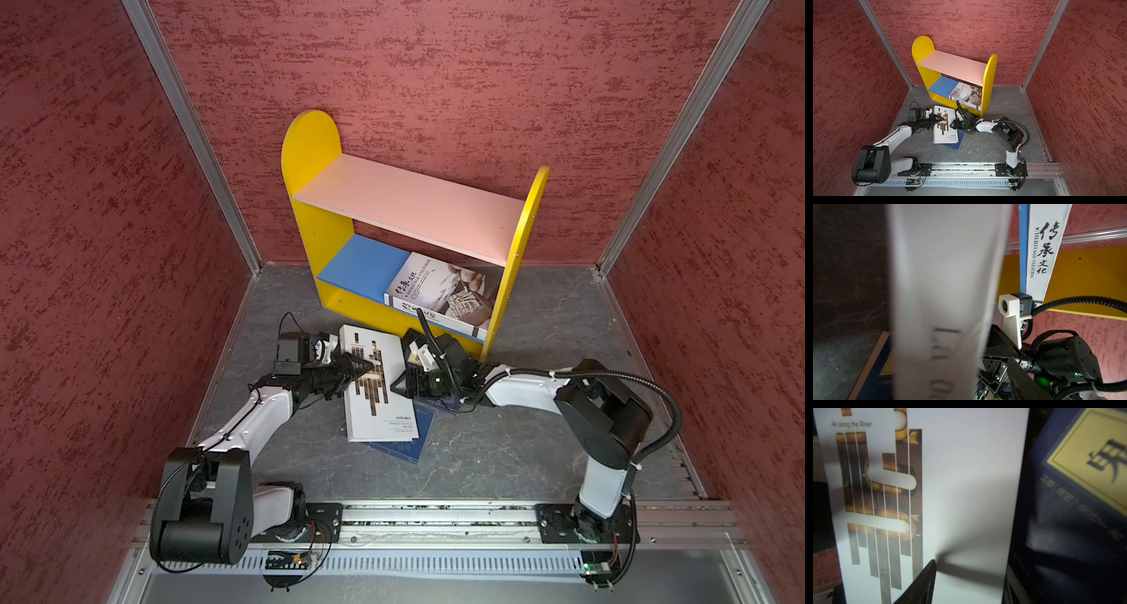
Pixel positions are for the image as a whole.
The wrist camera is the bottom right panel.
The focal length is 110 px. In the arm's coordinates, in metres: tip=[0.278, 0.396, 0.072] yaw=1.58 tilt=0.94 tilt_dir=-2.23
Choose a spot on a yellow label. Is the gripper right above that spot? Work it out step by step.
Yellow label: at (1084, 458)
Going straight down, the gripper lands at: (967, 566)
Gap right in the image ~ 0.073 m
Gap up in the image ~ 0.069 m
Image right, in the arm's axes = (cos(yaw), sin(yaw)) = (cos(1.58), sin(1.58)) = (-0.009, 1.000)
Image up, in the arm's axes = (-sin(yaw), cos(yaw)) = (-1.000, -0.009)
Move = gap right * image right + gap up * image up = 0.073 * (-0.009, 1.000) + 0.069 * (-1.000, -0.009) = (-0.070, 0.072) m
Goal = tip + move = (0.278, 0.396) + (-0.070, 0.072) = (0.208, 0.468) m
Distance to move = sqrt((-0.070)**2 + 0.072**2) = 0.100 m
Lined up (within 0.02 m)? 0.100 >= 0.02, so no
